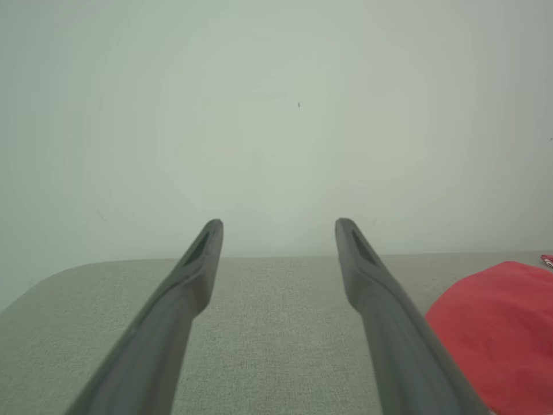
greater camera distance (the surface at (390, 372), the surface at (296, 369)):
the surface at (296, 369)
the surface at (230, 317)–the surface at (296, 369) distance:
9.9 centimetres
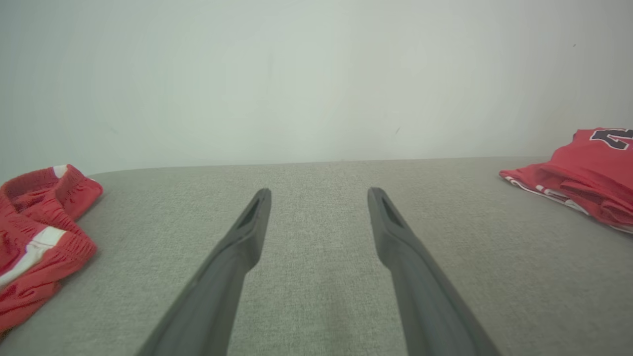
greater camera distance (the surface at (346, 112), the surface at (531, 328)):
the surface at (346, 112)
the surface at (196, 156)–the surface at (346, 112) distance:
33.3 centimetres
